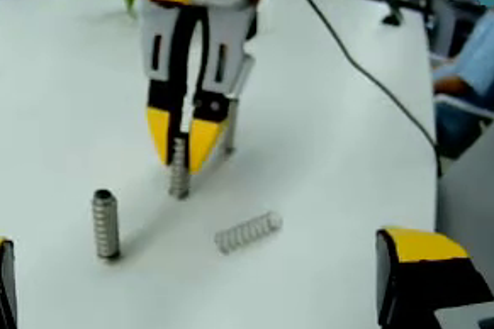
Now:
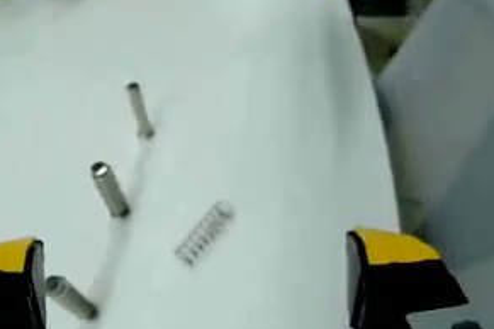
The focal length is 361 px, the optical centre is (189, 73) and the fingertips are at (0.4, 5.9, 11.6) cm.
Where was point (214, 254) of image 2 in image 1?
[253, 252]
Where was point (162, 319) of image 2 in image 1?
[189, 297]
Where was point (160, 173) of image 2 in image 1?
[227, 178]
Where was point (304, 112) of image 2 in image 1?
[369, 176]
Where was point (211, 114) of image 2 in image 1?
[288, 152]
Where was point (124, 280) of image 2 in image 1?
[162, 249]
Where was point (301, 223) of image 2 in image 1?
[344, 248]
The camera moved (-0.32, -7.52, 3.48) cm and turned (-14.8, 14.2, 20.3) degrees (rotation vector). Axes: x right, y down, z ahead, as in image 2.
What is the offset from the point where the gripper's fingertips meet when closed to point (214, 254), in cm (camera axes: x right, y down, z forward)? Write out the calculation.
Same point in image 1: (253, 252)
Lens distortion: large, but it has little effect on this depth
Corrected for the turn = (253, 252) rotated by (14.8, -14.2, -20.3) degrees = (199, 131)
Shift in y = 131 - 254 = -123 px
Pixels from centre = 131 - 73 = 58 px
Depth = (focal length × move down - pixels from centre × move ahead) / shift = (361 × (-7.52) - 58 × 3.48) / (-123) = (-2714.72 - 201.84) / (-123) = -2916.56 / (-123) = 23.7 cm
Right of the camera ≈ 1.7 cm
Down from the camera ≈ 13.1 cm
From the fingertips = (right, down, depth) - fingertips = (1.7, 13.1, 23.7) - (0.4, 5.9, 11.6) = (1.3, 7.2, 12.1) cm
Between the fingers? no
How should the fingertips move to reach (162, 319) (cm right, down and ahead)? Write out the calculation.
Same point in image 1: (189, 297)
Lens distortion: too large to triangulate
Estimated depth ≈ 19.4 cm
Right of the camera ≈ -1.8 cm
Down from the camera ≈ 16.0 cm
From the fingertips = (right, down, depth) - fingertips = (-1.8, 16.0, 19.4) - (0.4, 5.9, 11.6) = (-2.2, 10.1, 7.8) cm
Between the fingers? no
